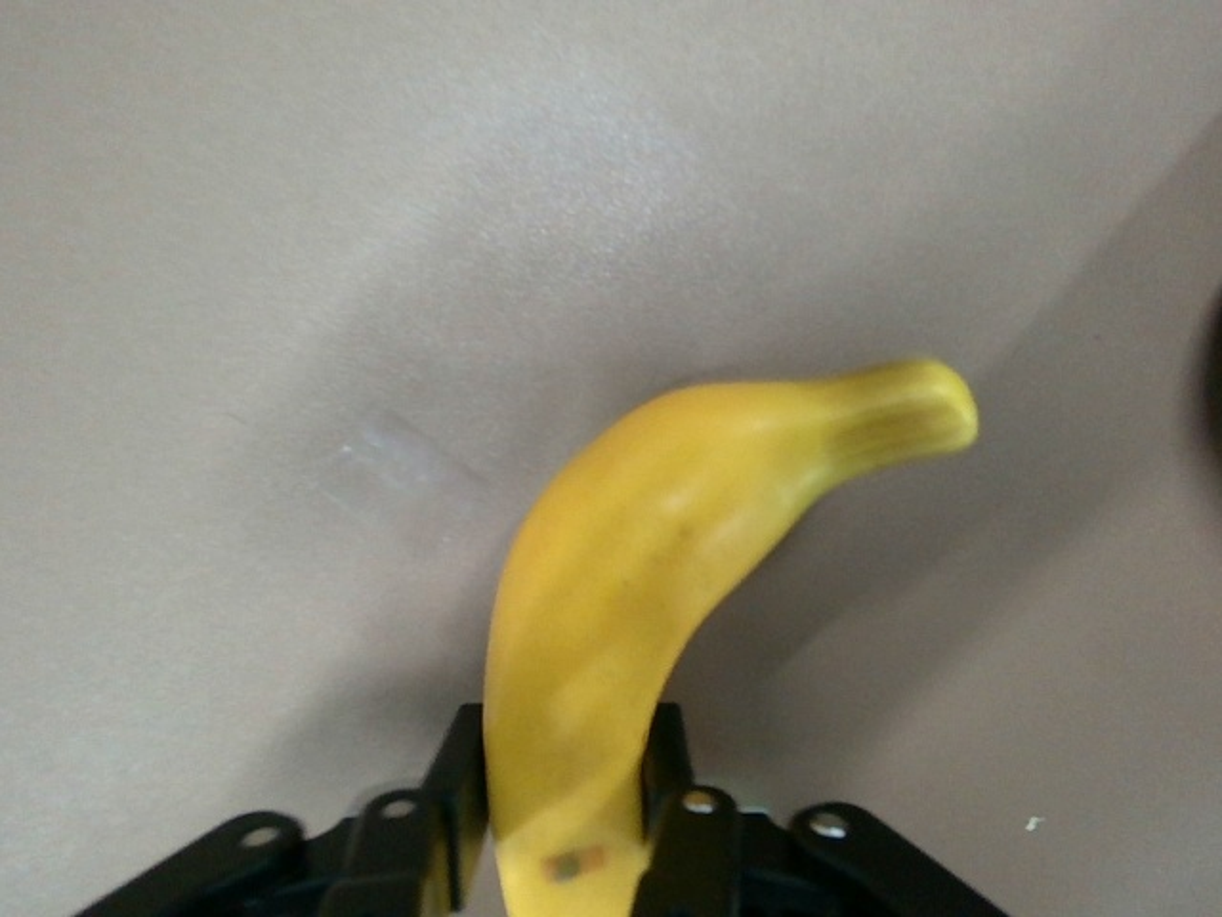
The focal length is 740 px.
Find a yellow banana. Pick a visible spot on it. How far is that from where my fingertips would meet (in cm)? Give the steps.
Where the fingertips would meet: pixel (570, 746), depth ≈ 16.4 cm
Yellow banana: pixel (676, 501), depth ≈ 12.6 cm
Forward = object depth − fingertip depth = 12.6 − 16.4 = -3.8 cm
Right of the fingertips ≈ 2.0 cm
Down from the fingertips ≈ -5.6 cm
Total distance = √(forward² + right² + down²) = √((-3.8)² + 2.0² + (-5.6)²) = 7.1 cm
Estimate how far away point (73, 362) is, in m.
0.15
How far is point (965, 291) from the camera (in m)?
0.15
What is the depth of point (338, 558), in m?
0.16
